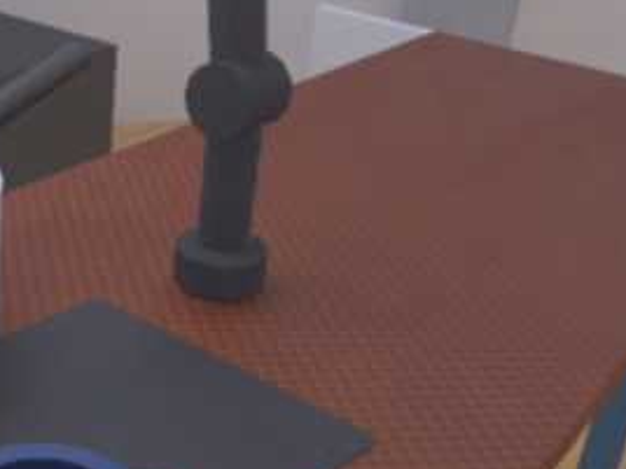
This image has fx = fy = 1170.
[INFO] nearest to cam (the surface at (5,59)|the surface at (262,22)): surface at (262,22)
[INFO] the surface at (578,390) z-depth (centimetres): 80.2
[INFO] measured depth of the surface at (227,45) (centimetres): 79.0
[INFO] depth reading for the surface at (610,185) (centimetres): 120.5
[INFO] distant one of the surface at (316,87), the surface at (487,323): surface at (316,87)
